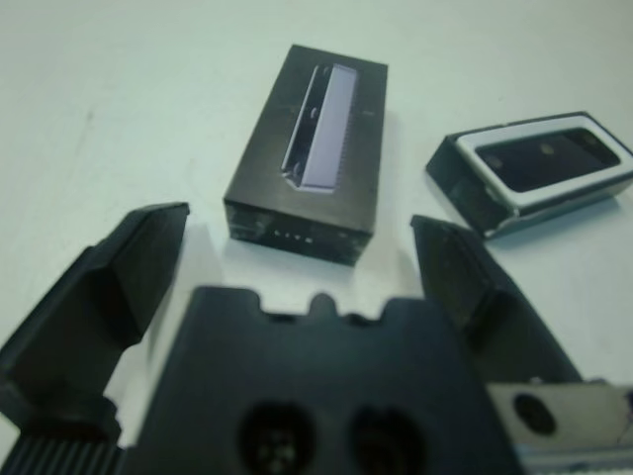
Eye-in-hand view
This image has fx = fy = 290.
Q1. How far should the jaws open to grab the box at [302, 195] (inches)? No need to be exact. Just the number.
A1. 2

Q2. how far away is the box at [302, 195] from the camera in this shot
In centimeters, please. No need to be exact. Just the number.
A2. 11

